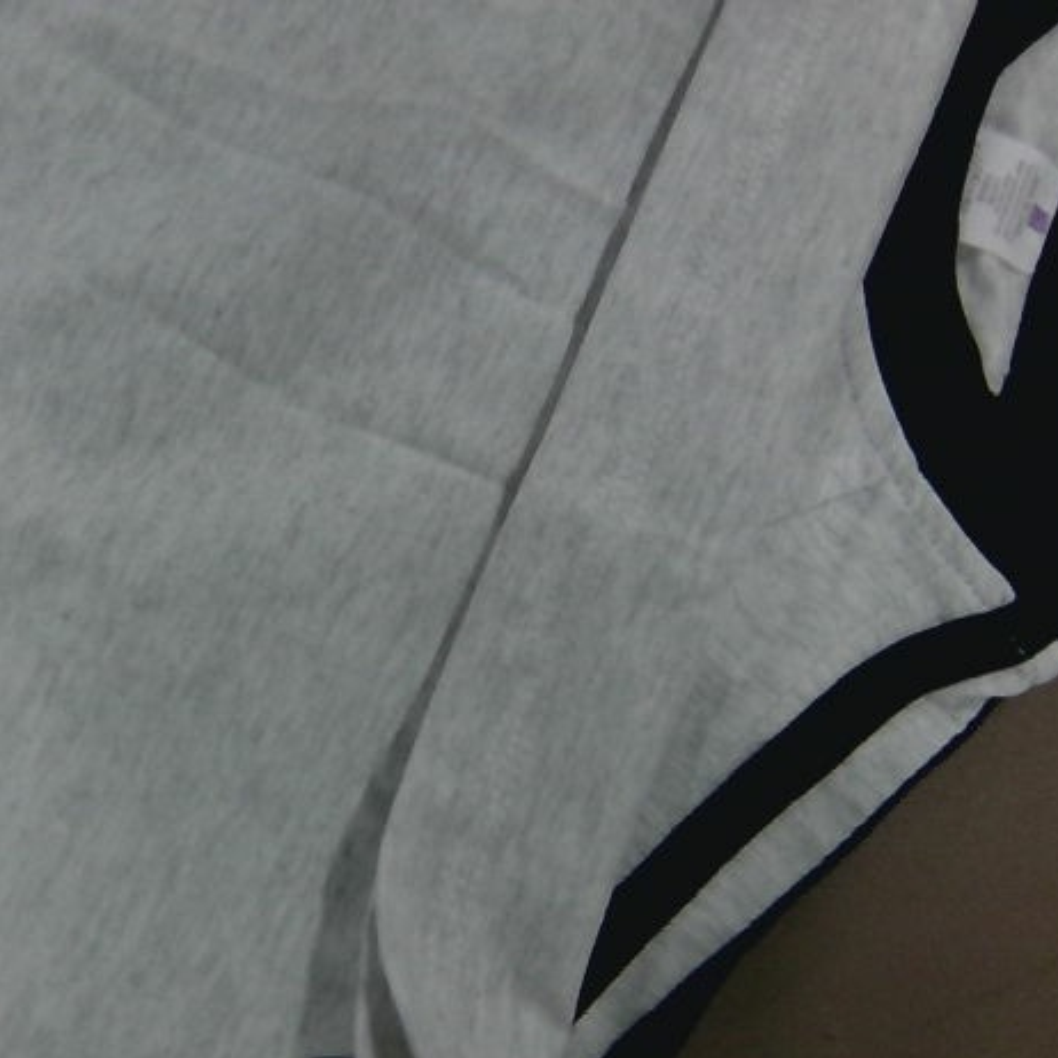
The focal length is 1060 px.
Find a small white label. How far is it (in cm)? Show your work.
Pixel: (1015, 184)
Edges: (967, 184), (1053, 217)
Size in pixels = sqrt((1053 - 967)**2 + (217 - 184)**2) = 92 px
True size ~ 1.9 cm
Distance from the camera = focal length * true size / size in pixels = 1060 * 1.9 / 92 = 21.9 cm
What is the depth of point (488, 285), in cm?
21.4
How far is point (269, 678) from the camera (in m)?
0.201
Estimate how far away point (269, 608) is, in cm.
20.2
